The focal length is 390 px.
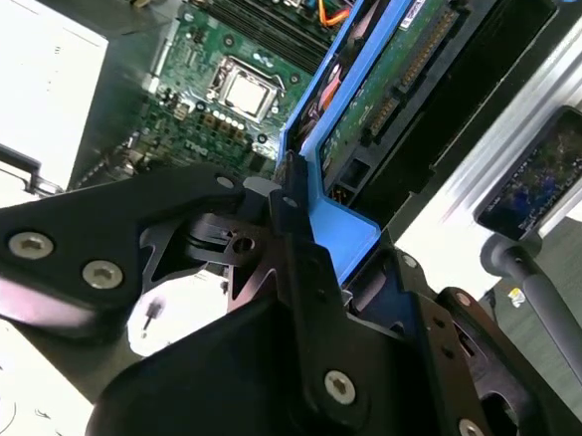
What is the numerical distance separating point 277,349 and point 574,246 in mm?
1840

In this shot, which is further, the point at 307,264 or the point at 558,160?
the point at 558,160

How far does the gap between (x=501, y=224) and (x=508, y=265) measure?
0.058m

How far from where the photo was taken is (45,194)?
0.327 metres

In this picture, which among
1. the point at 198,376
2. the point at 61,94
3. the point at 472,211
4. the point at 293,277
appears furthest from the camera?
the point at 472,211

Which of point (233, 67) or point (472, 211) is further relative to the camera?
point (472, 211)

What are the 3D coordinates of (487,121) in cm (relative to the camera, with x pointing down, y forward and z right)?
(-6.7, 27.1, 13.8)

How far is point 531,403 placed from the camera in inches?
3.39

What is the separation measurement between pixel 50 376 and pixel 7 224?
26mm

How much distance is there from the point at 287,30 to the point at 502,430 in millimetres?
376

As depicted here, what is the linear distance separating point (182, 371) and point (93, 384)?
0.014m

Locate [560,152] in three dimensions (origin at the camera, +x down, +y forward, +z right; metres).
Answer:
(-0.076, 0.449, 0.315)

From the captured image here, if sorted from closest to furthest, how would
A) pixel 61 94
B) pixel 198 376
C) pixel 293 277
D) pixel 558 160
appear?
pixel 198 376
pixel 293 277
pixel 61 94
pixel 558 160

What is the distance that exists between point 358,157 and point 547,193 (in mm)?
459

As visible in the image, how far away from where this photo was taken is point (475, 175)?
0.481m

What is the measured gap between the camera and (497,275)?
551mm

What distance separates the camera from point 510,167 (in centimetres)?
46.8

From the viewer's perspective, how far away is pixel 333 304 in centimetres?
8.1

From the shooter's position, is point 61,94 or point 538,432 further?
point 61,94

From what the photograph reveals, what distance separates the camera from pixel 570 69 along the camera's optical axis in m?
0.415

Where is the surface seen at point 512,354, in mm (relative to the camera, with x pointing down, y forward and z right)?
(36, 100, 58)

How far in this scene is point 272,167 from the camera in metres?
0.464

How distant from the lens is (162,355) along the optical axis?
0.062 m
